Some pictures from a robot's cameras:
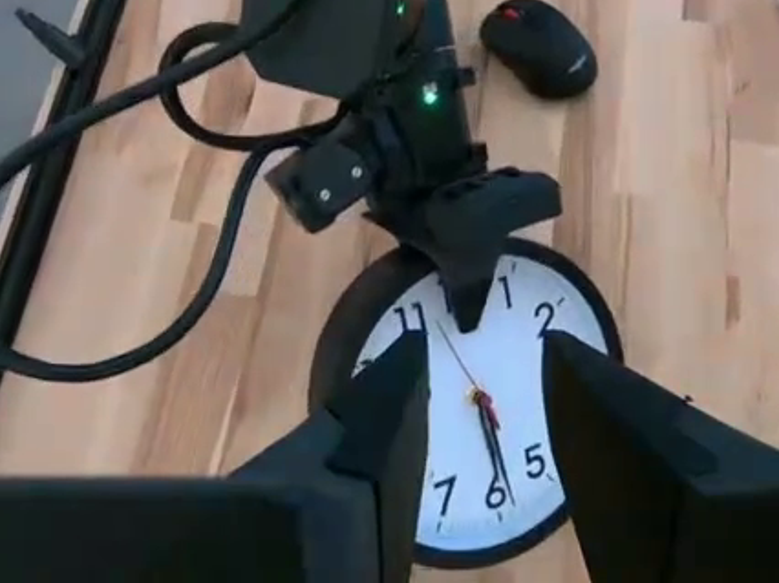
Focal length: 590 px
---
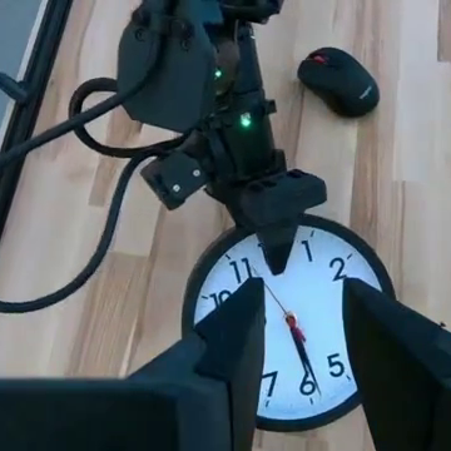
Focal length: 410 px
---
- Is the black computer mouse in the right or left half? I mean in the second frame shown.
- right
